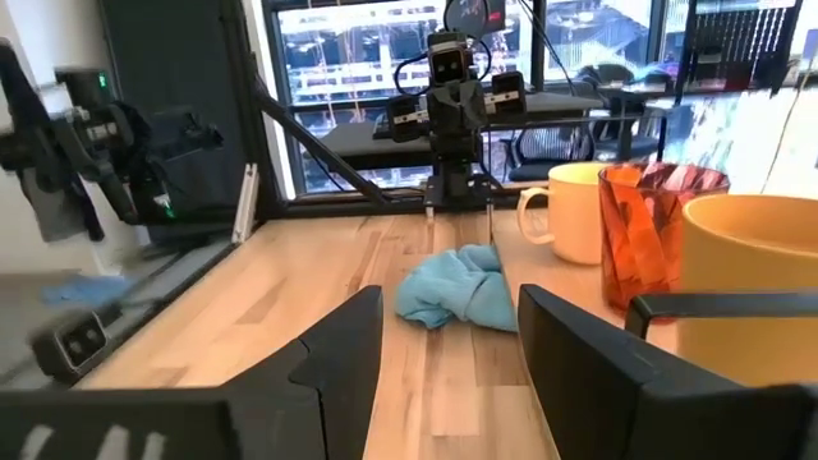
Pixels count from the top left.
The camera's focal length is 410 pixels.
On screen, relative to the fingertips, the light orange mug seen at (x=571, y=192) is higher.
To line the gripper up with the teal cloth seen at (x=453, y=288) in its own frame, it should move 25 mm right and 150 mm down.
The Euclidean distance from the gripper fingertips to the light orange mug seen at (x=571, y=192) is 347 mm.
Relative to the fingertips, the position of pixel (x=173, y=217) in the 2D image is higher.
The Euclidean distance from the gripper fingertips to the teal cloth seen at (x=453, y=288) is 318 mm.
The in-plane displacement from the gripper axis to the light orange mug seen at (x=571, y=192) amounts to 146 mm right and 56 mm down.
